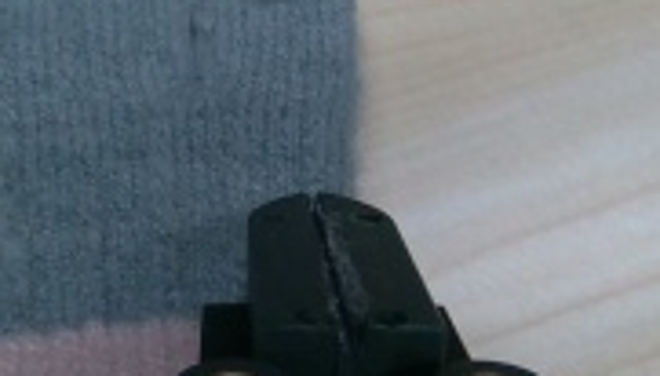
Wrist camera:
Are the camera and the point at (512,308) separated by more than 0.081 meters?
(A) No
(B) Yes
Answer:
(B)
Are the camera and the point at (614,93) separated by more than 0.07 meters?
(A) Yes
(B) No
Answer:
(A)
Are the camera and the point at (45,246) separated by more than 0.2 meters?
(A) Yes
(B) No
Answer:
(B)
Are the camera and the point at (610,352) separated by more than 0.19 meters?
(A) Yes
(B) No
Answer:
(B)
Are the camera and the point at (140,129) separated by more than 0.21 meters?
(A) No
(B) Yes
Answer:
(A)
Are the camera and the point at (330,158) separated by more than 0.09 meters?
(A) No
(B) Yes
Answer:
(B)
